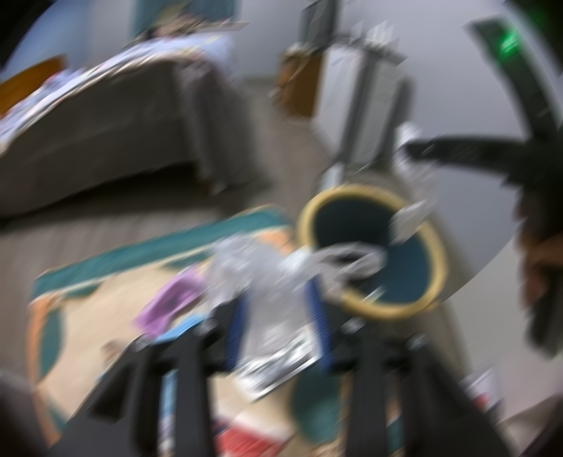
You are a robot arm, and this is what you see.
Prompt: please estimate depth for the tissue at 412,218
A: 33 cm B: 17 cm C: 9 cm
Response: B: 17 cm

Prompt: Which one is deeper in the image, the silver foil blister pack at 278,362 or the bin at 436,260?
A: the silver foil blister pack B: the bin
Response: B: the bin

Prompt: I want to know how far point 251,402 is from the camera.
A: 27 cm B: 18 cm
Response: B: 18 cm

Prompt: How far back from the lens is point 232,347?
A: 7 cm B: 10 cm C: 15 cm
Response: A: 7 cm

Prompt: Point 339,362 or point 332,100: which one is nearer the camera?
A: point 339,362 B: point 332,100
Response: A: point 339,362

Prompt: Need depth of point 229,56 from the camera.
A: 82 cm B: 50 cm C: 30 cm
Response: A: 82 cm

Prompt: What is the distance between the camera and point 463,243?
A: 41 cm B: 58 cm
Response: B: 58 cm

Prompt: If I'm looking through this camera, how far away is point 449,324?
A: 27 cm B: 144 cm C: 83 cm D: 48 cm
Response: D: 48 cm

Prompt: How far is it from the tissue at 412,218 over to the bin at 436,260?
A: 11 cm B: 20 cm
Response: B: 20 cm

